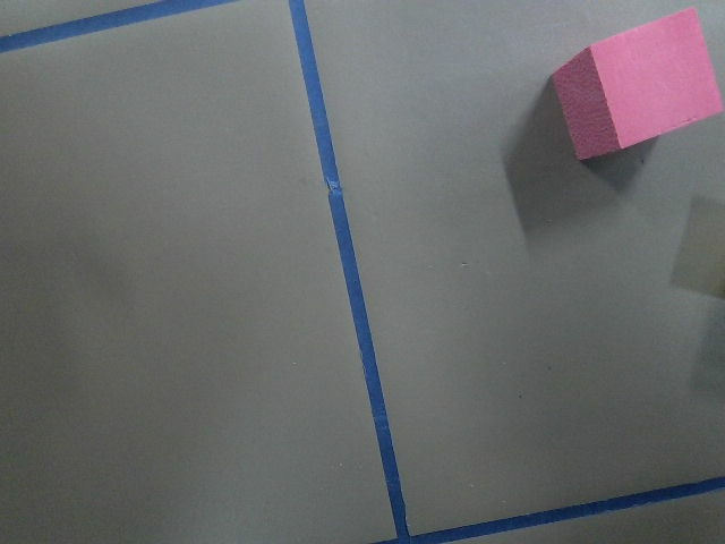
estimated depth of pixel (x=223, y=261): 14.2in
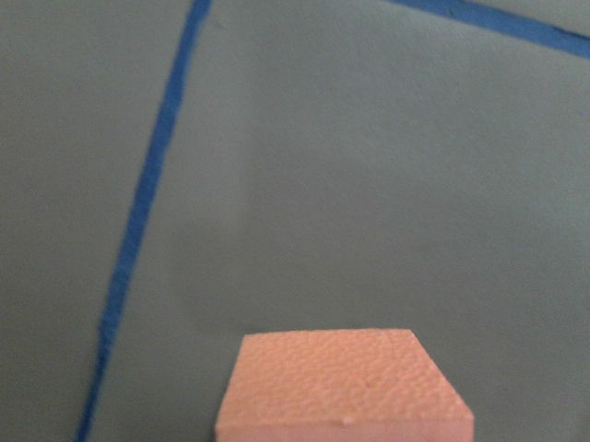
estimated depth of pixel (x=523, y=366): 7.9in
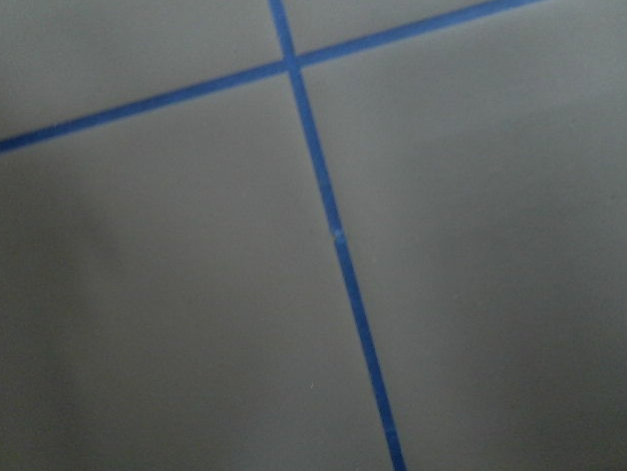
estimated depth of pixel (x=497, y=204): 13.8in
